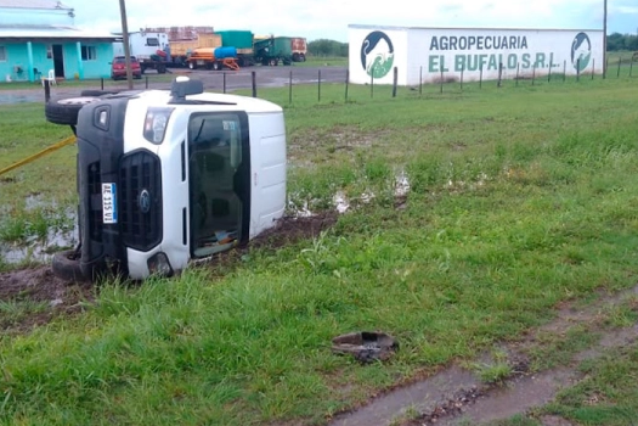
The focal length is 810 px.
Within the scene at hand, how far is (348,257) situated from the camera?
7554 mm

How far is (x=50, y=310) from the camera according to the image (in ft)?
23.7

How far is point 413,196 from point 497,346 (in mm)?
6031

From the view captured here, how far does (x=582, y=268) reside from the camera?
23.5ft

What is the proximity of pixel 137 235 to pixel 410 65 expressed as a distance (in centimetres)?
3475

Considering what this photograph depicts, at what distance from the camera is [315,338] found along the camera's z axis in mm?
5608

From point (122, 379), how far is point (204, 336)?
26.0 inches

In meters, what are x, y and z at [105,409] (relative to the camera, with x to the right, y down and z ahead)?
(-1.23, 1.13, 4.74)

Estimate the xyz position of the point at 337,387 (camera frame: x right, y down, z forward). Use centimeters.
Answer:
(11, 108, 501)

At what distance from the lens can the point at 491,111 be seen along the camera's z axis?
83.4 feet

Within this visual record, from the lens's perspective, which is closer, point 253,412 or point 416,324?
point 253,412

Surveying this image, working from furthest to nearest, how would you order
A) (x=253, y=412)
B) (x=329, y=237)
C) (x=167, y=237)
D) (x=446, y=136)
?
(x=446, y=136)
(x=329, y=237)
(x=167, y=237)
(x=253, y=412)

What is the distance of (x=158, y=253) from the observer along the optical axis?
739 centimetres

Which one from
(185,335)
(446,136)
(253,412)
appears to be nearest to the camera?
(253,412)

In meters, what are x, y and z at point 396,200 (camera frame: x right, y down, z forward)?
(1.11, -0.18, 11.46)

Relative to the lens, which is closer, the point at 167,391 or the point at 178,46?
the point at 167,391

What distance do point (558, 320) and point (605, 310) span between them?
43cm

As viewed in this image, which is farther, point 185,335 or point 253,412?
point 185,335

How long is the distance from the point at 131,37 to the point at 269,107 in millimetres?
60258

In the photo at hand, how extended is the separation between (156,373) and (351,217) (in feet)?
17.5

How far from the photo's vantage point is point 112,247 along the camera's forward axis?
7.43m

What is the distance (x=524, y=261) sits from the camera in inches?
292

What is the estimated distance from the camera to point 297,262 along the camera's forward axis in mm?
7679
